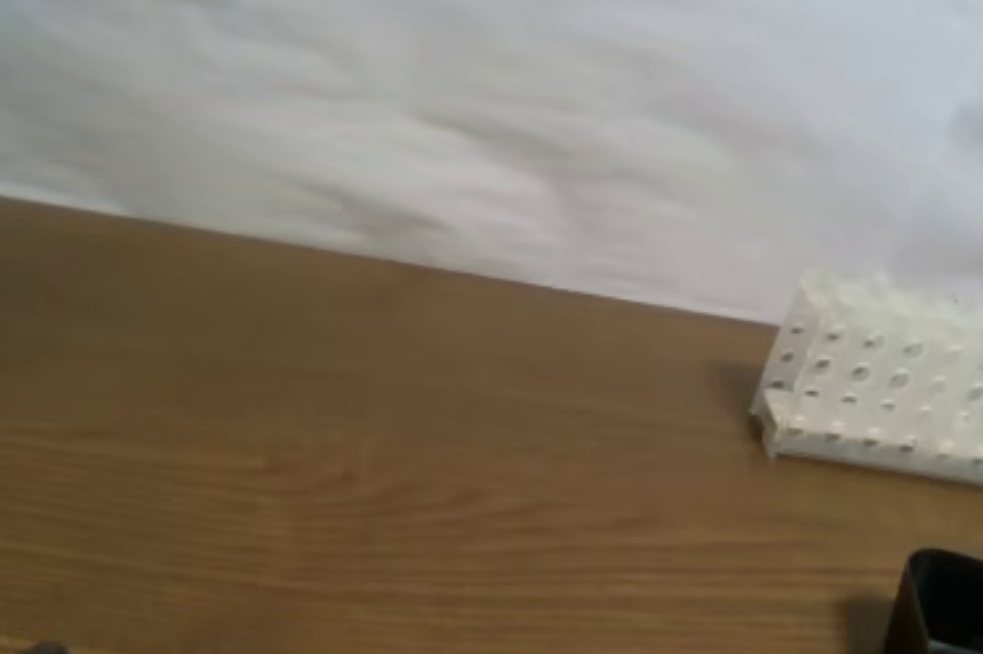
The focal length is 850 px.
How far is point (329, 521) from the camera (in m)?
0.378
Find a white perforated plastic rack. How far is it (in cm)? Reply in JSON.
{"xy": [921, 384], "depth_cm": 46.3}
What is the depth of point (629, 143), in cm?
58.9
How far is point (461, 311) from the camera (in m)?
0.583
